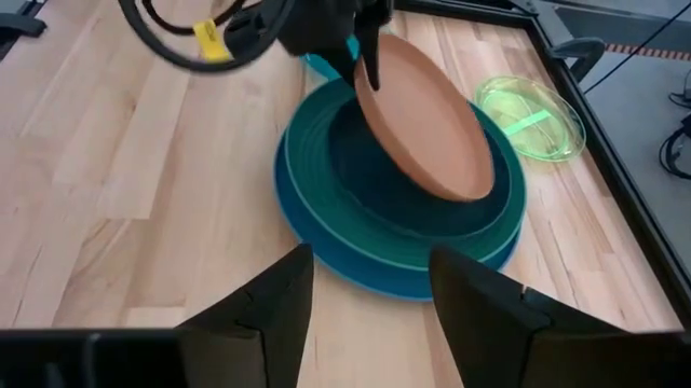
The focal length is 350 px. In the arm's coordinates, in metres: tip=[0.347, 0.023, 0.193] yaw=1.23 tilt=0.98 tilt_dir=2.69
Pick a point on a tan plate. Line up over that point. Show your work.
Tan plate: pixel (423, 123)
Going straight down, the gripper lands at: (314, 364)
Gap right in the image ≈ 0.097 m
Gap up in the image ≈ 0.220 m
Image right, in the arm's axes = (cos(yaw), sin(yaw)) = (cos(1.23), sin(1.23)) = (0.334, 0.942)
Image up, in the arm's axes = (-sin(yaw), cos(yaw)) = (-0.942, 0.334)
Move = gap right × image right + gap up × image up = 0.097 × (0.334, 0.942) + 0.220 × (-0.942, 0.334) = (-0.175, 0.165) m
Target = tip + move = (0.347, 0.023) + (-0.175, 0.165) = (0.172, 0.188) m
Distance to move = √((-0.175)² + 0.165²) = 0.241 m
Already lined up (within 0.02 m)? 0.241 ≥ 0.02, so no
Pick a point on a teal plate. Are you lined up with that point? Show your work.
Teal plate: pixel (363, 232)
Going straight down, the gripper lands at: (314, 364)
Gap right in the image ≈ 0.033 m
Gap up in the image ≈ 0.098 m
Image right, in the arm's axes = (cos(yaw), sin(yaw)) = (cos(1.23), sin(1.23)) = (0.334, 0.942)
Image up, in the arm's axes = (-sin(yaw), cos(yaw)) = (-0.942, 0.334)
Move = gap right × image right + gap up × image up = 0.033 × (0.334, 0.942) + 0.098 × (-0.942, 0.334) = (-0.081, 0.064) m
Target = tip + move = (0.347, 0.023) + (-0.081, 0.064) = (0.266, 0.087) m
Distance to move = √((-0.081)² + 0.064²) = 0.103 m
Lined up (within 0.02 m)? 0.103 ≥ 0.02, so no
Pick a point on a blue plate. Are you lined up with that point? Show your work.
Blue plate: pixel (396, 281)
Going straight down, the gripper lands at: (314, 364)
Gap right in the image ≈ 0.066 m
Gap up in the image ≈ 0.063 m
Image right, in the arm's axes = (cos(yaw), sin(yaw)) = (cos(1.23), sin(1.23)) = (0.334, 0.942)
Image up, in the arm's axes = (-sin(yaw), cos(yaw)) = (-0.942, 0.334)
Move = gap right × image right + gap up × image up = 0.066 × (0.334, 0.942) + 0.063 × (-0.942, 0.334) = (-0.037, 0.083) m
Target = tip + move = (0.347, 0.023) + (-0.037, 0.083) = (0.310, 0.106) m
Distance to move = √((-0.037)² + 0.083²) = 0.091 m
Lined up (within 0.02 m)? 0.091 ≥ 0.02, so no
